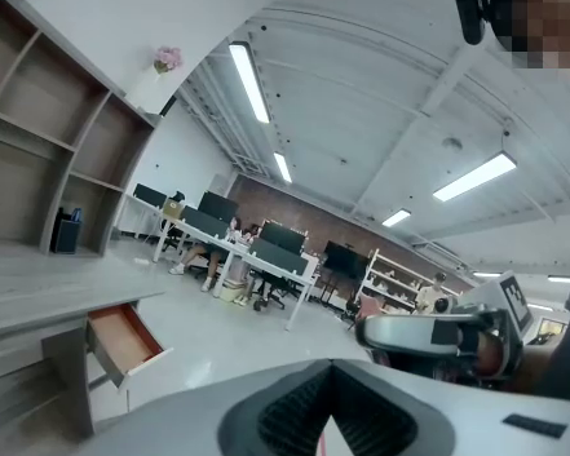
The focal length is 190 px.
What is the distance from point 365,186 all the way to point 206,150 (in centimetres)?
354.2

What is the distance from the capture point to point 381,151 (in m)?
2.553

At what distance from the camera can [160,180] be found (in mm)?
3648

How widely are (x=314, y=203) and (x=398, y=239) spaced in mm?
2287

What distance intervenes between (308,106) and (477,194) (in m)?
2.659

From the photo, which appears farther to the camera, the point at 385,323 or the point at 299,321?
the point at 299,321

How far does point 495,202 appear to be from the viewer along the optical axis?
1849 millimetres

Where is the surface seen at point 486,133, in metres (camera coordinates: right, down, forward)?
(1.859, -1.066, 1.256)

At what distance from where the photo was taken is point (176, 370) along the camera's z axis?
107.6 centimetres

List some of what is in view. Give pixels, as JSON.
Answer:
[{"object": "drawer", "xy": [124, 340]}]

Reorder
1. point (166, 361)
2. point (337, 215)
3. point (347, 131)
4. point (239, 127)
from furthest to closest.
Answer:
1. point (337, 215)
2. point (239, 127)
3. point (347, 131)
4. point (166, 361)

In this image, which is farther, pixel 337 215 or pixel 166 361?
pixel 337 215

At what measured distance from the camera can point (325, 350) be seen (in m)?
2.176

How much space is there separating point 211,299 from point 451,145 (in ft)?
10.456

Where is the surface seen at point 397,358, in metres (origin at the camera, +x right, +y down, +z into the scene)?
(0.089, 0.105, 0.117)

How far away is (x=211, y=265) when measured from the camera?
2.849m

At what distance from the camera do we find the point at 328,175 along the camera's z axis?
392.7 cm

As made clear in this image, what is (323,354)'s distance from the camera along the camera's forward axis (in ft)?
6.767
